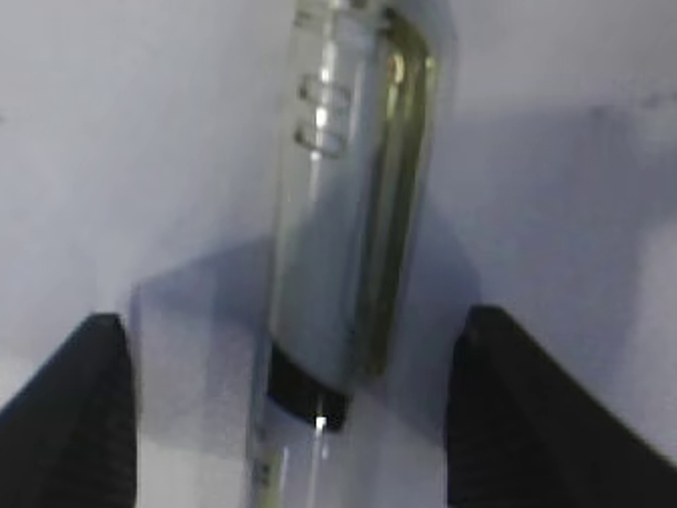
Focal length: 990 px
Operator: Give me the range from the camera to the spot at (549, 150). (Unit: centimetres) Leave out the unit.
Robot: 11.4
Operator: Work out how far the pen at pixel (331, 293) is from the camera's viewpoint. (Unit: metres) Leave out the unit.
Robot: 0.112
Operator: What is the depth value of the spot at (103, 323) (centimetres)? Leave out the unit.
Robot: 11.2
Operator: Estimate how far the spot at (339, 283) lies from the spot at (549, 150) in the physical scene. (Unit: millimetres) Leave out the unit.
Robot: 28
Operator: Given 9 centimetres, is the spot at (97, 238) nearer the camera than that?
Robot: no
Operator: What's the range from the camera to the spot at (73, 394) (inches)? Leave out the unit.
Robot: 3.8
